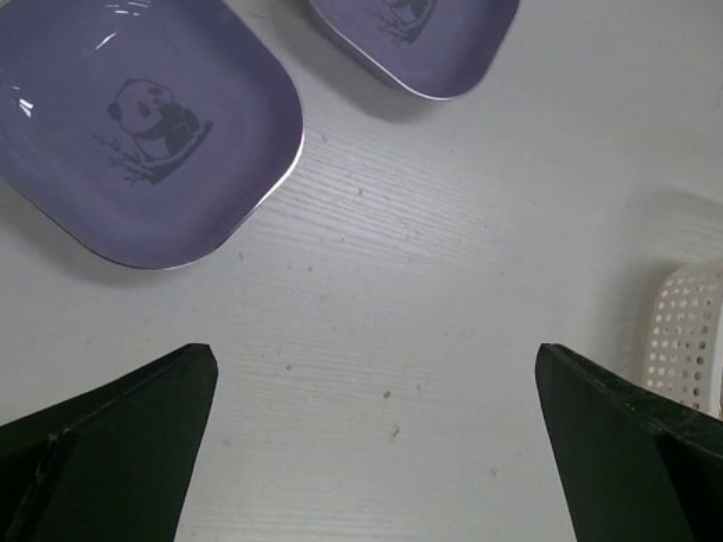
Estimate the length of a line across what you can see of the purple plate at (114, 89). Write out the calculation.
Physical span ≈ 14.2 cm
Edges: (32, 201), (227, 6)
Apparent span = √((227 − 32)² + (201 − 6)²) = 276 px
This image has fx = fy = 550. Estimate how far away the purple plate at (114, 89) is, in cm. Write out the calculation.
Depth = focal length × physical span ÷ apparent span = 550 × 14.2 ÷ 276 = 28.3 cm
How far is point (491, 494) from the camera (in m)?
0.398
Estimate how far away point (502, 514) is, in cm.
40.3
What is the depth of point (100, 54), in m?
0.286
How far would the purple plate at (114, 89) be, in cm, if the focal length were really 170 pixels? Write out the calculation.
Depth = focal length × physical span ÷ apparent span = 170 × 14.2 ÷ 276 = 8.7 cm
